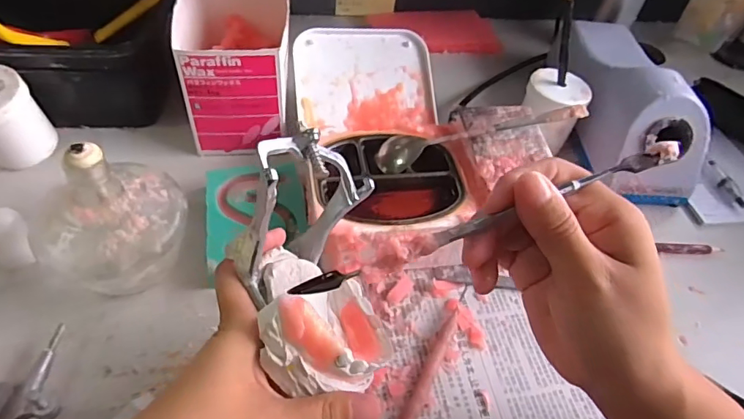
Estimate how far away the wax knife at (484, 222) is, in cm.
22.3
